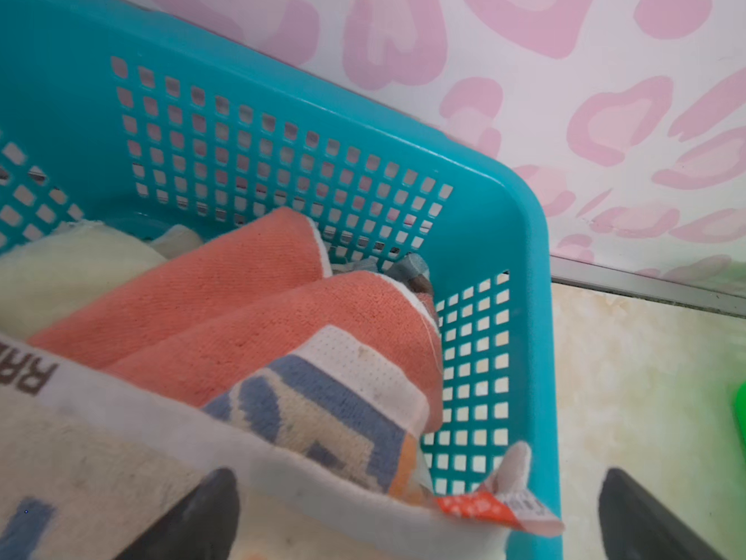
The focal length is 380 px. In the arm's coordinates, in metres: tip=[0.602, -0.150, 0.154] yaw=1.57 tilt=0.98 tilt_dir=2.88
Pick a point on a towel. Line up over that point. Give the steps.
Towel: at (19, 291)
Spot straight below the gripper: (407, 492)
Offset right in the picture ~ -0.126 m
Offset up in the picture ~ 0.060 m
Picture right, in the arm's axes = (cos(yaw), sin(yaw)) = (cos(1.57), sin(1.57)) = (0.001, 1.000)
Picture up, in the arm's axes = (-sin(yaw), cos(yaw)) = (-1.000, 0.001)
Move = offset right * picture right + offset up * picture up = -0.126 * (0.001, 1.000) + 0.060 * (-1.000, 0.001) = (-0.060, -0.126) m
Target = tip + move = (0.602, -0.150) + (-0.060, -0.126) = (0.542, -0.276) m
Distance to move = sqrt((-0.060)**2 + (-0.126)**2) = 0.140 m
Lined up before moving (within 0.02 m)? 0.140 >= 0.02, so no
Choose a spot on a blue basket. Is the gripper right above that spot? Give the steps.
Blue basket: at (72, 106)
Spot straight below the gripper: (407, 492)
Offset right in the picture ~ -0.142 m
Offset up in the picture ~ 0.150 m
Picture right, in the arm's axes = (cos(yaw), sin(yaw)) = (cos(1.57), sin(1.57)) = (0.001, 1.000)
Picture up, in the arm's axes = (-sin(yaw), cos(yaw)) = (-1.000, 0.001)
Move = offset right * picture right + offset up * picture up = -0.142 * (0.001, 1.000) + 0.150 * (-1.000, 0.001) = (-0.150, -0.142) m
Target = tip + move = (0.602, -0.150) + (-0.150, -0.142) = (0.452, -0.292) m
Distance to move = sqrt((-0.150)**2 + (-0.142)**2) = 0.207 m
Lined up (within 0.02 m)? 0.207 >= 0.02, so no
